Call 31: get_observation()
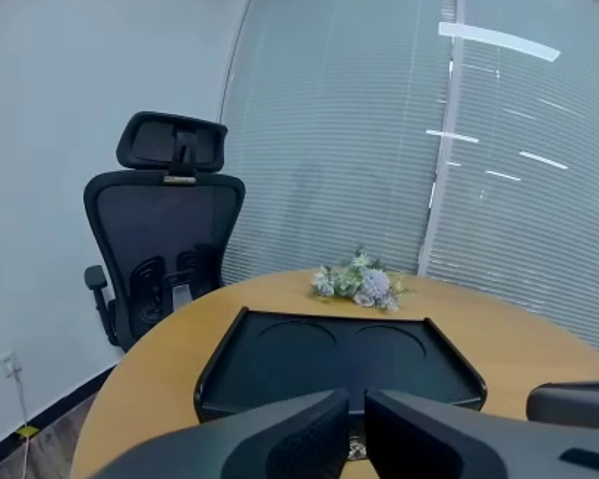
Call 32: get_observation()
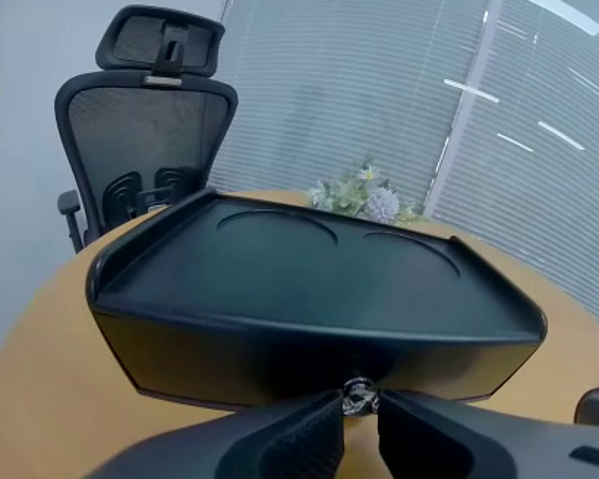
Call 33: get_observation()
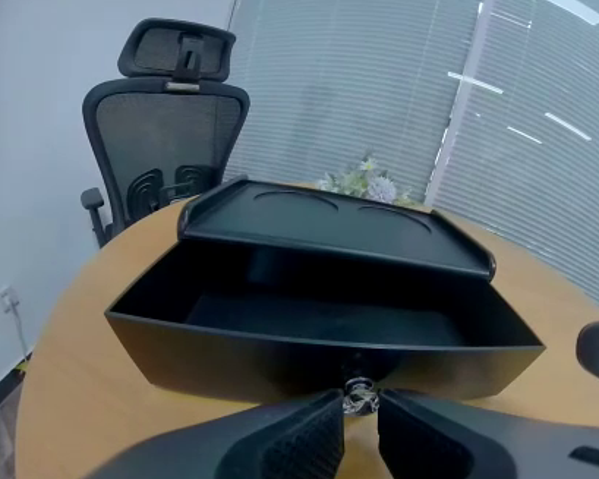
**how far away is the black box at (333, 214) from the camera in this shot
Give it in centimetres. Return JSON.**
{"answer_cm": 18.9}

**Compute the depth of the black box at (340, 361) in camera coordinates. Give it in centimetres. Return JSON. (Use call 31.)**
{"answer_cm": 17.6}

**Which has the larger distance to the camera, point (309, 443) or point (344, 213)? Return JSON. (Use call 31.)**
{"answer": "point (344, 213)"}

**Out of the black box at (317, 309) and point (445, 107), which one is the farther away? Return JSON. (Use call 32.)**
{"answer": "point (445, 107)"}

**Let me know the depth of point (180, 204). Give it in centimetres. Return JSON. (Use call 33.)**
{"answer_cm": 38.5}

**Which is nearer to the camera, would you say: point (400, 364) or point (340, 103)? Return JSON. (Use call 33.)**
{"answer": "point (400, 364)"}

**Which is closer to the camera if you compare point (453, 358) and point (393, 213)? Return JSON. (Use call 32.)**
{"answer": "point (453, 358)"}

